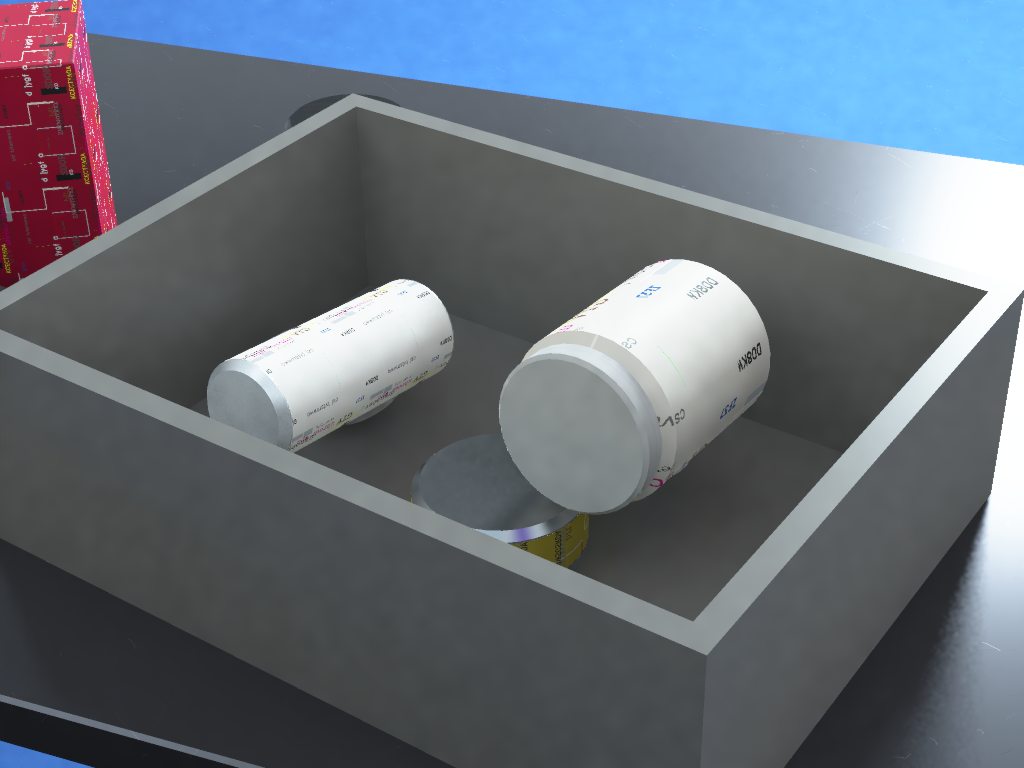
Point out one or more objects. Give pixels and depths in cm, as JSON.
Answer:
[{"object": "can", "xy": [334, 366], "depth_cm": 84.1}]

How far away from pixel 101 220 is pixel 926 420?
51.5 centimetres

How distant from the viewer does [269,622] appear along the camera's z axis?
77.0 cm

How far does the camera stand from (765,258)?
2.905ft

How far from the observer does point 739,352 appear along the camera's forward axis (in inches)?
32.32

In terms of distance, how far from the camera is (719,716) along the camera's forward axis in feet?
2.133

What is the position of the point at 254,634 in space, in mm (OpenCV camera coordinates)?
(-113, 110, 781)

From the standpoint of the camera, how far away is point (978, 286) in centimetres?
82.4

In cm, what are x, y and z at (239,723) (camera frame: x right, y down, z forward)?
(-11.7, 14.6, 76.4)

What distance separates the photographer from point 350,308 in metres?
0.878

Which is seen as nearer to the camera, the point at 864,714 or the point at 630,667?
the point at 630,667

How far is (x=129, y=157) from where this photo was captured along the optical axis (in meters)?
1.221

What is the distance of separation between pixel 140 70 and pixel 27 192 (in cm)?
35.7

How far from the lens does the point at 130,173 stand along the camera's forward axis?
120.0 cm

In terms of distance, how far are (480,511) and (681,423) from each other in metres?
0.107

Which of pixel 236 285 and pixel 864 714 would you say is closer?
pixel 864 714

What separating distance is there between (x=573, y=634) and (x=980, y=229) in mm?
567

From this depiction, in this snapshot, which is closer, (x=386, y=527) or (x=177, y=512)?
(x=386, y=527)
